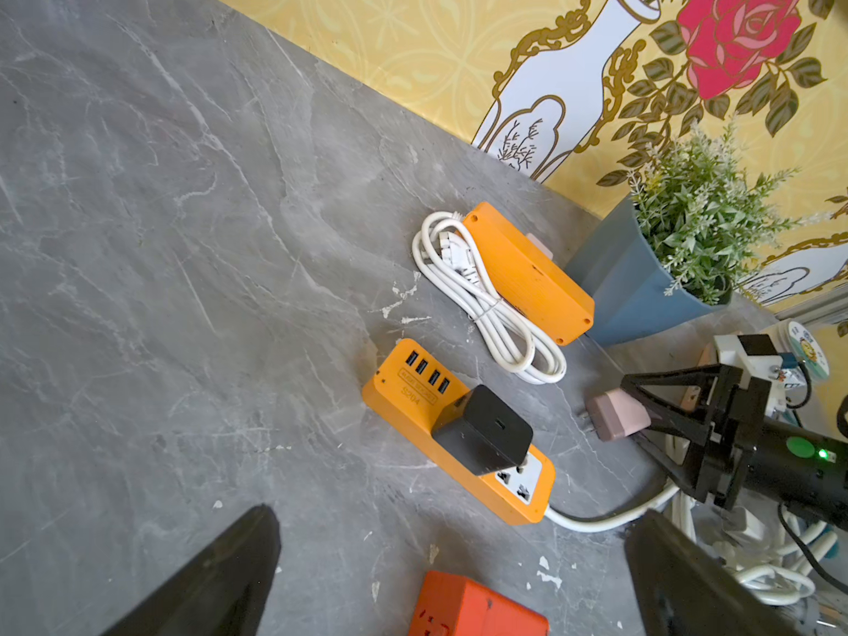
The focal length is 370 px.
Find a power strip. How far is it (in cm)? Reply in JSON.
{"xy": [401, 400], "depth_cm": 25.9}
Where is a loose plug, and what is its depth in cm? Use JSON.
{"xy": [616, 414], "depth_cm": 29.1}
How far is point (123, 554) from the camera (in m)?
0.189
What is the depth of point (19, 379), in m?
0.198
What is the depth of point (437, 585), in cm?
22.6
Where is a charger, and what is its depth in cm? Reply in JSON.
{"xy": [481, 430], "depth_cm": 22.0}
